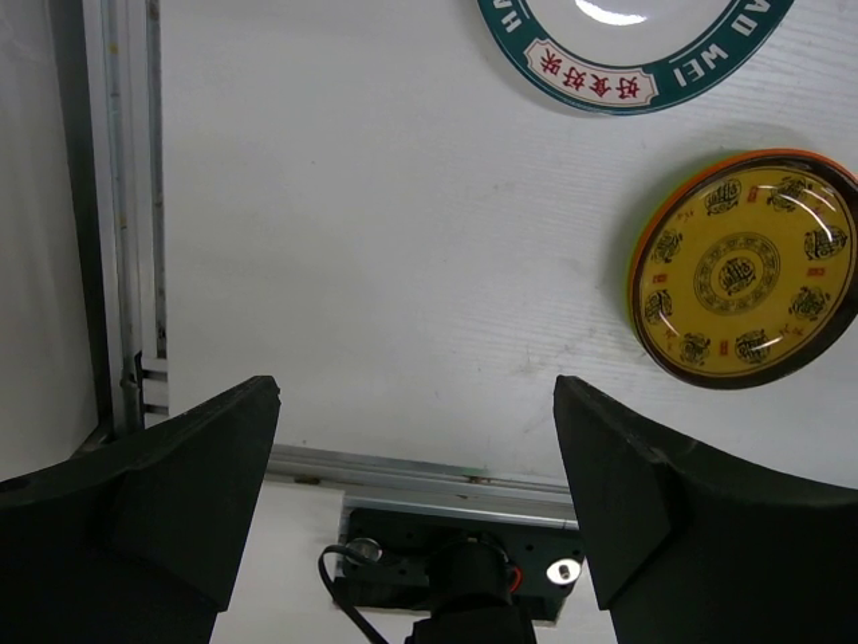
Work out how far left or right the brown-yellow plate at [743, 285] is from the claw. In millimetres, please. Count right as positive.
204

What distance along the pointing axis separates the jaws from the brown-yellow plate, in millimetres?
148

